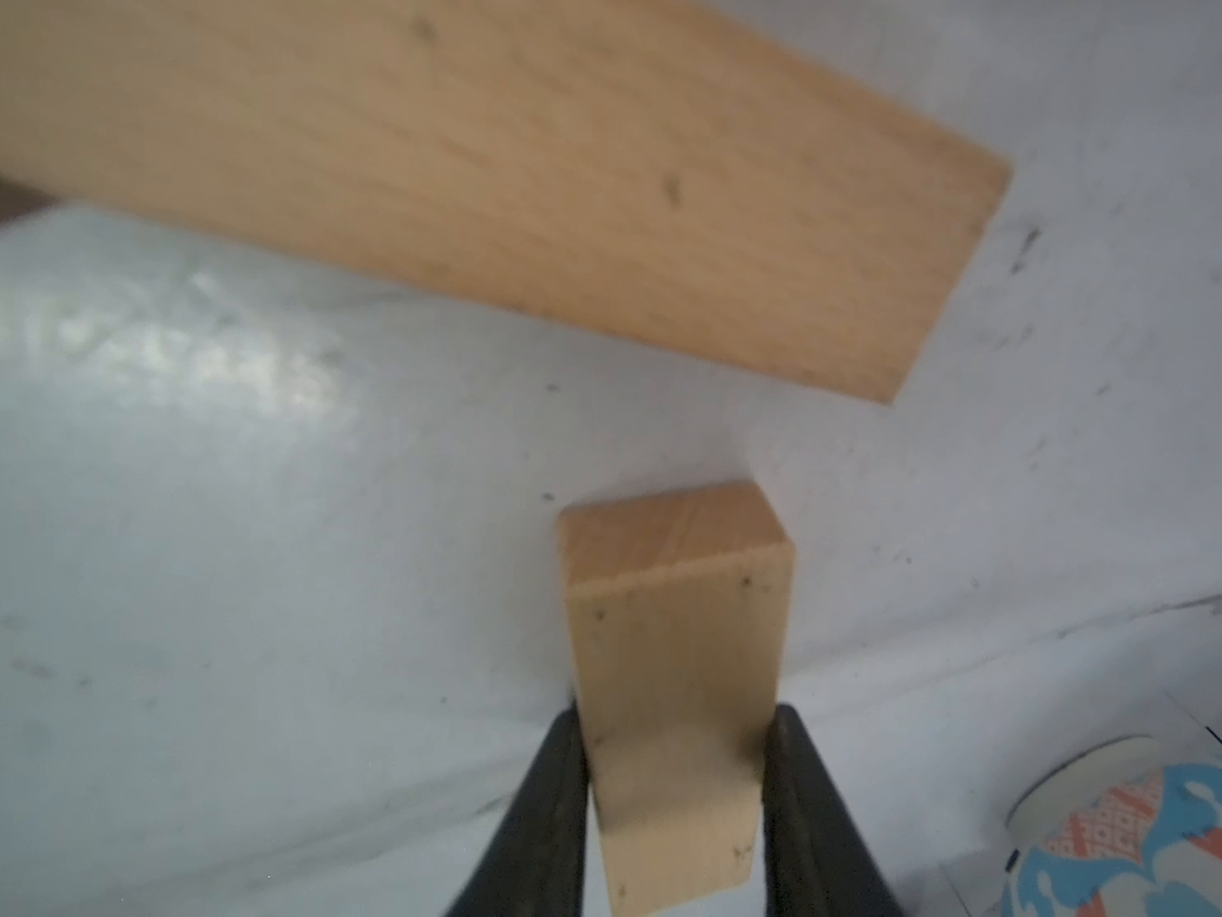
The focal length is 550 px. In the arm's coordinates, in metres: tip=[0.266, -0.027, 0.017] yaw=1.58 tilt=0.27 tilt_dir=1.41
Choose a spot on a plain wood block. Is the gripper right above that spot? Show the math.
Plain wood block: pixel (677, 805)
Where the gripper would land: (678, 738)
Error right in the image ≈ -0.002 m
Error up in the image ≈ -0.004 m
Image right, in the arm's axes = (cos(yaw), sin(yaw)) = (cos(1.58), sin(1.58)) = (-0.009, 1.000)
Image up, in the arm's axes = (-sin(yaw), cos(yaw)) = (-1.000, -0.009)
Move = error right * image right + error up * image up = -0.002 * (-0.009, 1.000) + (-0.004) * (-1.000, -0.009) = (0.004, -0.002) m
New position = tip + move = (0.266, -0.027) + (0.004, -0.002) = (0.270, -0.029) m
Length of the move = sqrt(0.004^2 + (-0.002)^2) = 0.004 m
Lined up (within 0.02 m)? 0.004 < 0.02, so yes
